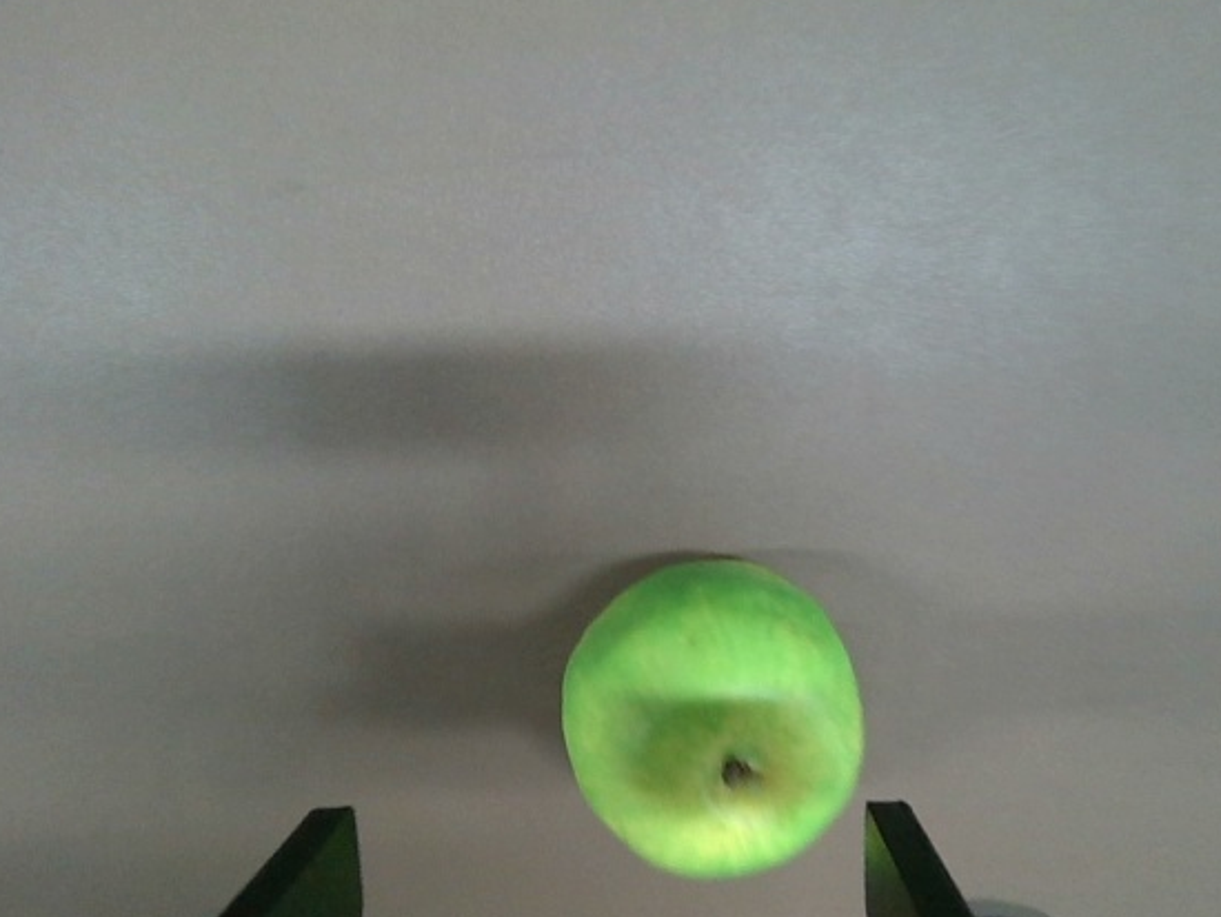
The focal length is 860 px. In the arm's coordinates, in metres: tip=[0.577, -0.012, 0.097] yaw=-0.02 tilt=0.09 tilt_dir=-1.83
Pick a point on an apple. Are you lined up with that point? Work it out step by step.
Apple: pixel (713, 716)
Going straight down, the gripper lands at: (625, 727)
Offset right in the image ≈ 0.020 m
Offset up in the image ≈ 0.004 m
Image right, in the arm's axes = (cos(yaw), sin(yaw)) = (cos(-0.02), sin(-0.02)) = (1.000, -0.020)
Image up, in the arm's axes = (-sin(yaw), cos(yaw)) = (0.020, 1.000)
Move = offset right * image right + offset up * image up = 0.020 * (1.000, -0.020) + 0.004 * (0.020, 1.000) = (0.020, 0.004) m
Goal = tip + move = (0.577, -0.012) + (0.020, 0.004) = (0.597, -0.008) m
Distance to move = sqrt(0.020^2 + 0.004^2) = 0.02040 m
Lined up (within 0.02 m)? 0.02040 >= 0.02, so no
